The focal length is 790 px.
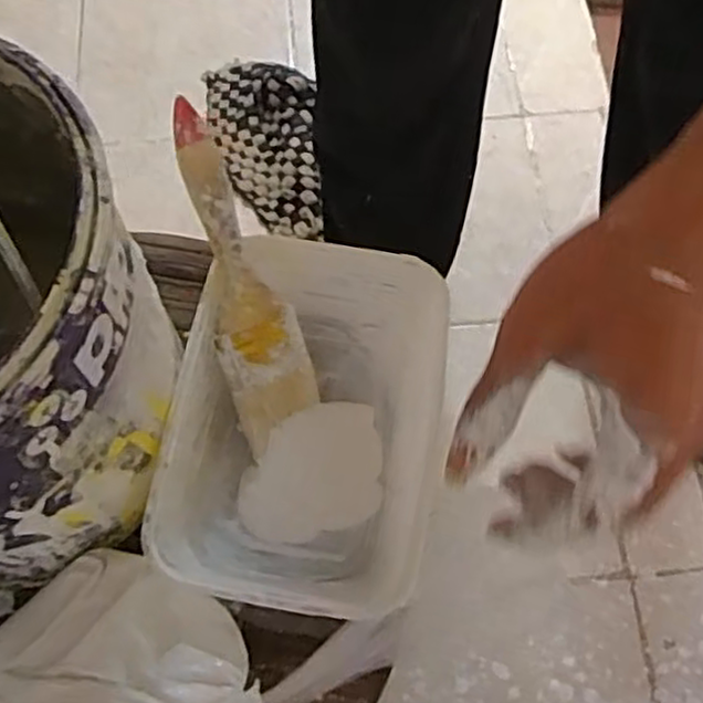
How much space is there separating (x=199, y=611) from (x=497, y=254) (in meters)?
0.71

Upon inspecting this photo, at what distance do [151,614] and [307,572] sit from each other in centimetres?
7.3

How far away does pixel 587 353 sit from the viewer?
0.861 ft

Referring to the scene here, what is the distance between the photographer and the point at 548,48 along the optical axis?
1104 mm

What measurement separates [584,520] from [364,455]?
159 millimetres

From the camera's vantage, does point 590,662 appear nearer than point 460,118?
No

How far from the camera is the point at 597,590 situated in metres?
0.80

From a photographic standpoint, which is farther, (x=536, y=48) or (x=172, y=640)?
(x=536, y=48)

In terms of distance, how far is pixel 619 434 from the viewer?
25.7cm

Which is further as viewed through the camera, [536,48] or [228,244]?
[536,48]

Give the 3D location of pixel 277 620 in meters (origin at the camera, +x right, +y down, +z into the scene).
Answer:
(-0.034, 0.125, 0.370)

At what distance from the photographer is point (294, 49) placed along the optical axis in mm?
1089

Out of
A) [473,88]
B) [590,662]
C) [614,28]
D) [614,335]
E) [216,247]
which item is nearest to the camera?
[614,335]

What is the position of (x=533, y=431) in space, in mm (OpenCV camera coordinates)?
(200, 88, 864)

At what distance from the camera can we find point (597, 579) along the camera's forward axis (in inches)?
31.68

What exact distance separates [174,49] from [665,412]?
3.323 ft

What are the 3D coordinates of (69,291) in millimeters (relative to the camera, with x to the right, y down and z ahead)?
(-87, -19, 241)

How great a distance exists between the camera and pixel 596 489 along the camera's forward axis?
0.861ft

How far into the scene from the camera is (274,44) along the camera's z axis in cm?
109.2

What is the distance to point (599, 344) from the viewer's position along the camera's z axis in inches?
10.27

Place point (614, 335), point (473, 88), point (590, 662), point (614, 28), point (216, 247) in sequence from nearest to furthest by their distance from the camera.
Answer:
point (614, 335) → point (216, 247) → point (473, 88) → point (590, 662) → point (614, 28)

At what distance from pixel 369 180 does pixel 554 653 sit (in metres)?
0.50

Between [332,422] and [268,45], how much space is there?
0.84 metres
